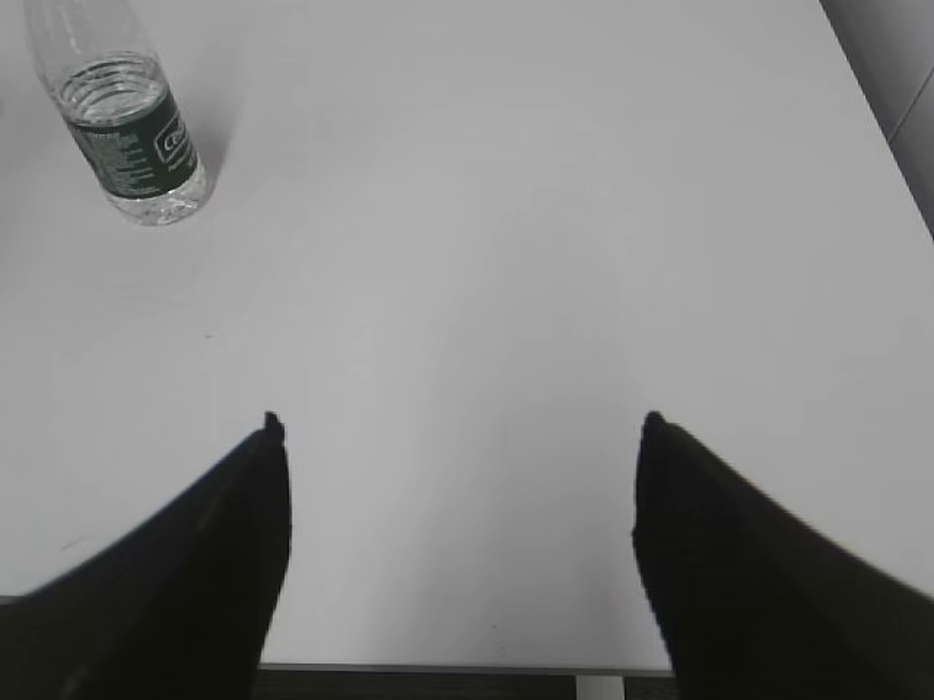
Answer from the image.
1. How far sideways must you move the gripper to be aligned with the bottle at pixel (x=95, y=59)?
Left: 182 millimetres.
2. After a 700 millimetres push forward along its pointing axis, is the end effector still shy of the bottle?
No.
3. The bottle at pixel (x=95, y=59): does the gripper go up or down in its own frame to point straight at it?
Up.
